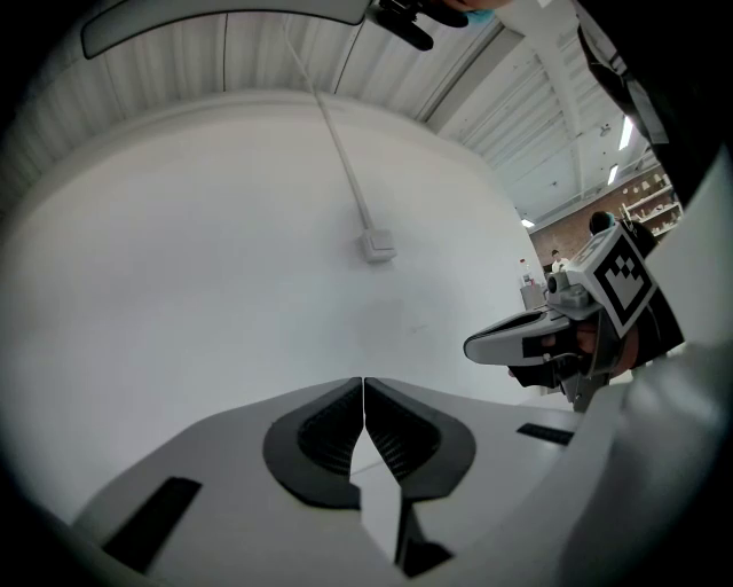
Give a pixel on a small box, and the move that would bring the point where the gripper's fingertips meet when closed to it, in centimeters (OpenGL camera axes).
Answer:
(375, 243), offset (2.1, 18.5, -33.8)

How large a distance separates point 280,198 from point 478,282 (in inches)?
31.15

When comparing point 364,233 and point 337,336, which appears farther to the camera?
point 364,233

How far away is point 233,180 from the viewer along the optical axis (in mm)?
377

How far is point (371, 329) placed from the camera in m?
0.43

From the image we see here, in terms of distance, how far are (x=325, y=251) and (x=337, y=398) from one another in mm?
399

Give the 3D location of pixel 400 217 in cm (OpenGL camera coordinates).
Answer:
(12.7, 26.7, -57.1)

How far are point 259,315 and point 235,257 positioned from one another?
151mm

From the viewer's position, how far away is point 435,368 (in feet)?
1.55

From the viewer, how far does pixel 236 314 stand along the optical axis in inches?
12.62

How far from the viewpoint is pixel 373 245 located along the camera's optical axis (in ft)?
1.46

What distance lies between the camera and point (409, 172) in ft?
2.24

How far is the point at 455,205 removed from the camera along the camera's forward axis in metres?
0.76

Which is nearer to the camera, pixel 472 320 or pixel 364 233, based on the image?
pixel 364 233

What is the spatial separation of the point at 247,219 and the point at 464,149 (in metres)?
1.95

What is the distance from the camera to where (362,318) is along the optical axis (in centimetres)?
42.7

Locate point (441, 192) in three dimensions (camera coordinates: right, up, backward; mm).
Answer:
(381, 500, -741)

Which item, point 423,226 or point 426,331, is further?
point 423,226
